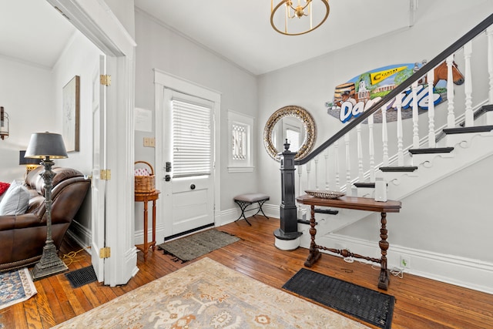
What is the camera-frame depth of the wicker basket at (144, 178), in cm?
227.1
